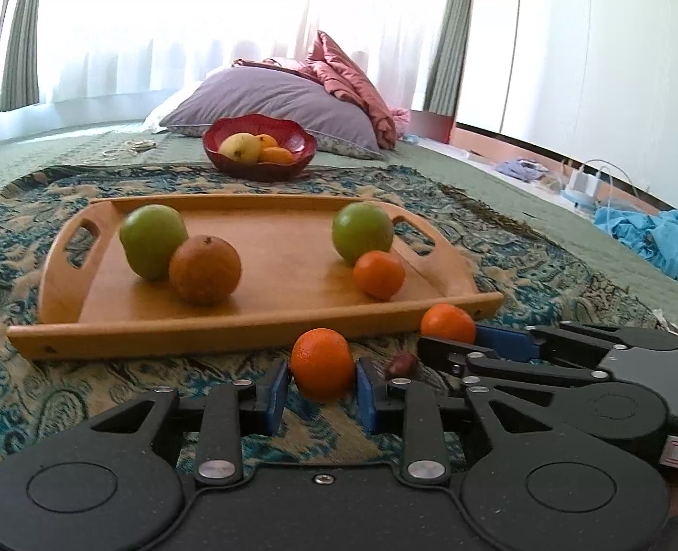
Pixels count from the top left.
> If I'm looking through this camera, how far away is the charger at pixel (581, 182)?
Estimated at 88.6 cm.
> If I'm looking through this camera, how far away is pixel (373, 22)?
Estimated at 147.5 cm.
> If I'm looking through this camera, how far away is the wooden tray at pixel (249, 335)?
Estimated at 20.9 cm.
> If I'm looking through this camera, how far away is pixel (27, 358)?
Estimated at 15.6 cm.
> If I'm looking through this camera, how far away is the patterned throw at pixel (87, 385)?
Estimated at 16.0 cm.
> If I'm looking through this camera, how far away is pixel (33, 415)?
Estimated at 12.8 cm.
